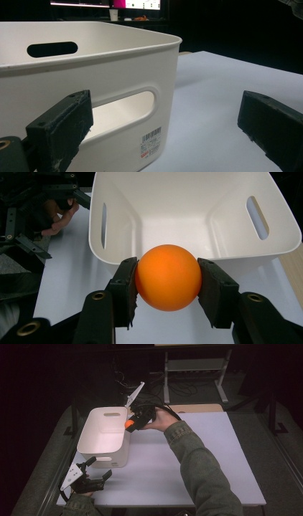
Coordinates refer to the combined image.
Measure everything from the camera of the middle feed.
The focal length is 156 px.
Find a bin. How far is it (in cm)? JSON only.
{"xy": [186, 215], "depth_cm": 36.4}
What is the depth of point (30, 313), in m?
0.406
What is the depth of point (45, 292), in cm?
30.0
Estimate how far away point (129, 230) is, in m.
0.351
